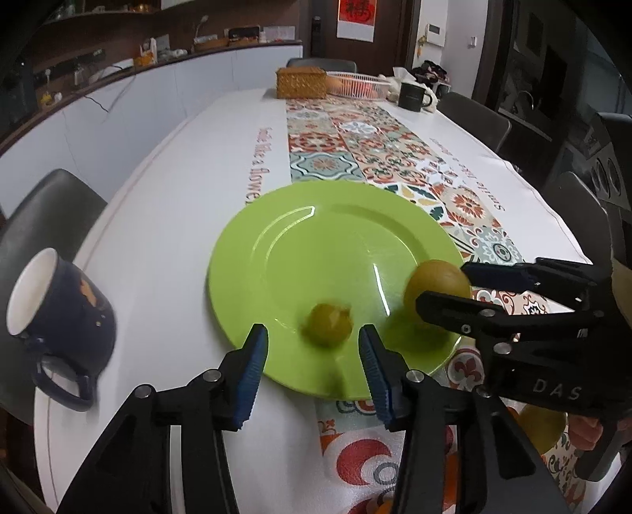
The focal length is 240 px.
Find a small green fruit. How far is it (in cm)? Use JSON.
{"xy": [327, 325], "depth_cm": 14.7}
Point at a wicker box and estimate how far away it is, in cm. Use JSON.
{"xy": [300, 81], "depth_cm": 57.8}
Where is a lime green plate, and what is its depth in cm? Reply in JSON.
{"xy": [316, 245], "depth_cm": 21.6}
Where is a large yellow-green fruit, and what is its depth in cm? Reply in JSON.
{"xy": [437, 283], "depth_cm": 13.7}
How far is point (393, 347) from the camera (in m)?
0.154
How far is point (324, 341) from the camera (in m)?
0.151
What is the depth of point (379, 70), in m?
1.631
